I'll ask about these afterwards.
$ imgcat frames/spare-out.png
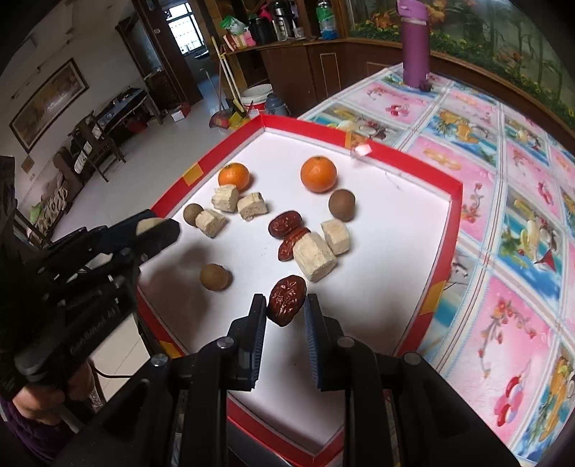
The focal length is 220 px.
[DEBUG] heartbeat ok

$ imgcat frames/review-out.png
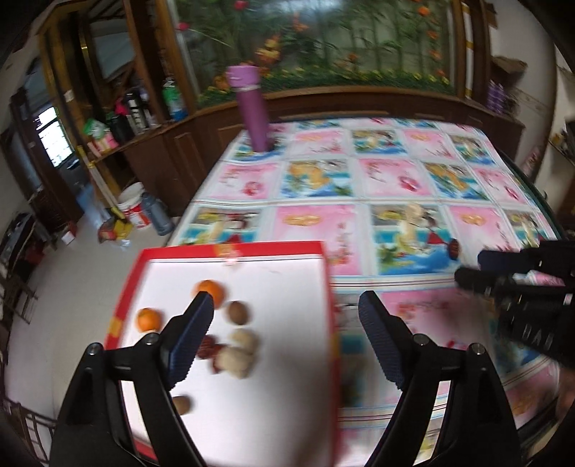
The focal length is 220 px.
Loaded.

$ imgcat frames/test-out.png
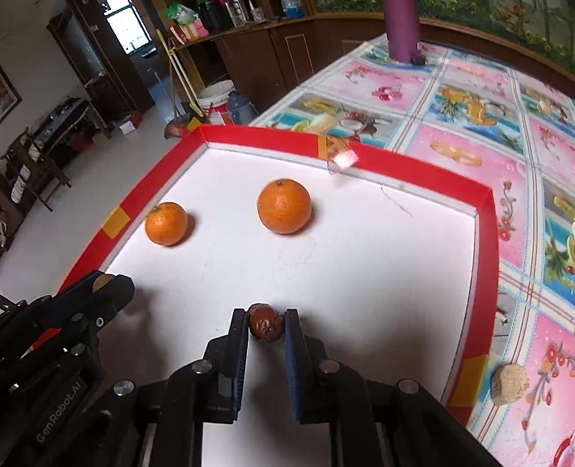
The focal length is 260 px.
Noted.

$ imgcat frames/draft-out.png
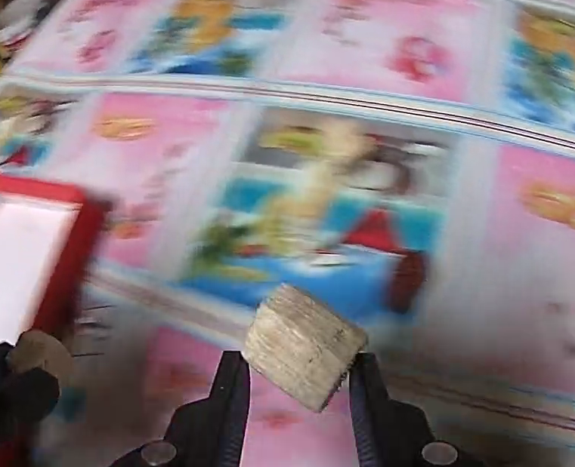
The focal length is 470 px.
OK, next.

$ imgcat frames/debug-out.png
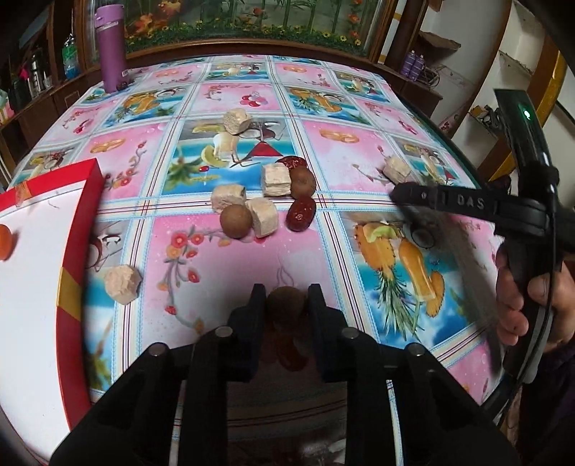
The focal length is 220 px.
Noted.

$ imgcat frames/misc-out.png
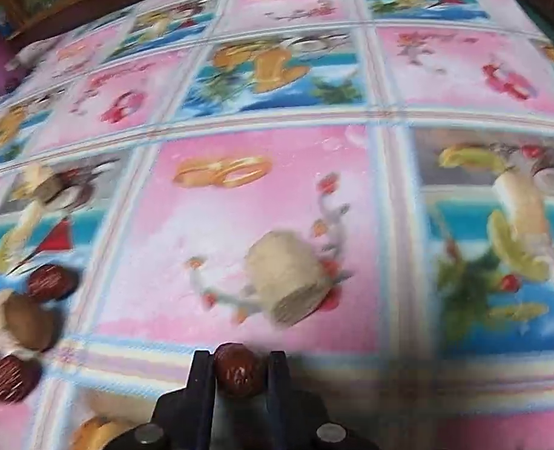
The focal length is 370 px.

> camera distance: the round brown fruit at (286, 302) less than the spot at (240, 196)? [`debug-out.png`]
Yes
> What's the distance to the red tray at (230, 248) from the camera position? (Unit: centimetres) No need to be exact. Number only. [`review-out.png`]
26
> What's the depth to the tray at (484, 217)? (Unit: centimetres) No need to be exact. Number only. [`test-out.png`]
14
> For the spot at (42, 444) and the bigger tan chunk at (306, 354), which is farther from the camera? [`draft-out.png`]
spot at (42, 444)
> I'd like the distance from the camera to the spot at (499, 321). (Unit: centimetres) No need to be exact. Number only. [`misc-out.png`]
12
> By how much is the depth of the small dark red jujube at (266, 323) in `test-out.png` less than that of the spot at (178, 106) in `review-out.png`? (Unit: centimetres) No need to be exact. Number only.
100
